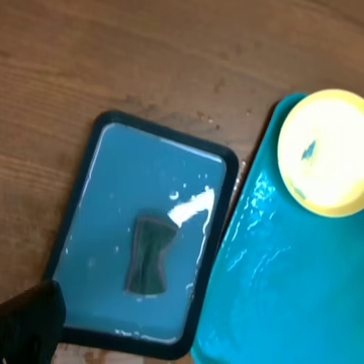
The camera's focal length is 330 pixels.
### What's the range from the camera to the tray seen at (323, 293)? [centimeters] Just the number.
46.5

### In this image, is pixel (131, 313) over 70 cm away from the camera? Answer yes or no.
No

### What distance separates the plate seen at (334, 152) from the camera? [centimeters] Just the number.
47.8

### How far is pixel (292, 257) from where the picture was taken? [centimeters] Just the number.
46.2

